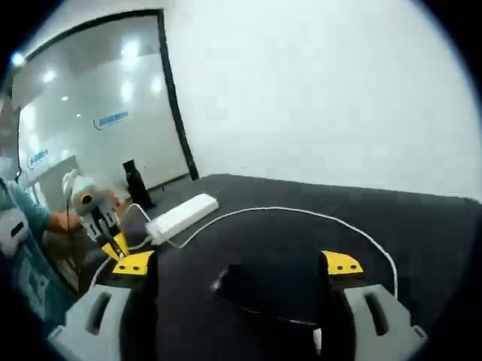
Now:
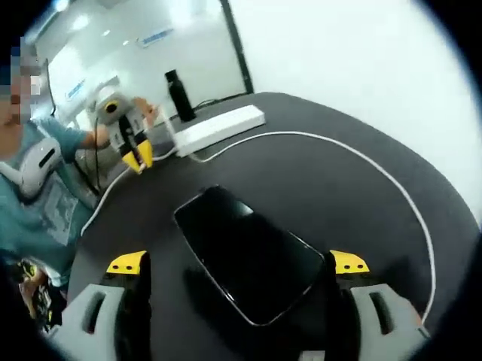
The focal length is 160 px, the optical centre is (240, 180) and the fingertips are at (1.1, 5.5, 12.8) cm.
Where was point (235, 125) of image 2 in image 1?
[197, 213]
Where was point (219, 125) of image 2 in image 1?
[184, 214]
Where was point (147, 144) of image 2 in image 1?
[121, 236]
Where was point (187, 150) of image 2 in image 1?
[162, 238]
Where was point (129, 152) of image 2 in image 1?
[107, 243]
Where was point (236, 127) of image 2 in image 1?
[198, 214]
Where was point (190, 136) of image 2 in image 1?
[160, 226]
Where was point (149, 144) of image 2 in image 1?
[123, 236]
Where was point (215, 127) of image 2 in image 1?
[180, 216]
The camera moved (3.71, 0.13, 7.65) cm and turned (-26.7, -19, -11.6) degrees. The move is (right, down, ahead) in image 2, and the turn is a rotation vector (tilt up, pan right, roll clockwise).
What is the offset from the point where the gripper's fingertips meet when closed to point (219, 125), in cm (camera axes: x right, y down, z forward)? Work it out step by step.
Same point in image 1: (184, 214)
Lens distortion: too large to triangulate
Depth by eye ≈ 31.8 cm
Right of the camera ≈ -4.4 cm
Down from the camera ≈ -11.3 cm
Offset = (right, down, depth) - fingertips = (-4.4, -11.3, 31.8) - (1.1, 5.5, 12.8) = (-5.5, -16.8, 19.0) cm
Between the fingers? no
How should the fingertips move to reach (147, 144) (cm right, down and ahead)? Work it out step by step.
Same point in image 1: (121, 236)
Lens distortion: too large to triangulate
Depth by eye ≈ 23.4 cm
Right of the camera ≈ -15.9 cm
Down from the camera ≈ -6.0 cm
Offset = (right, down, depth) - fingertips = (-15.9, -6.0, 23.4) - (1.1, 5.5, 12.8) = (-17.0, -11.5, 10.6) cm
Between the fingers? no
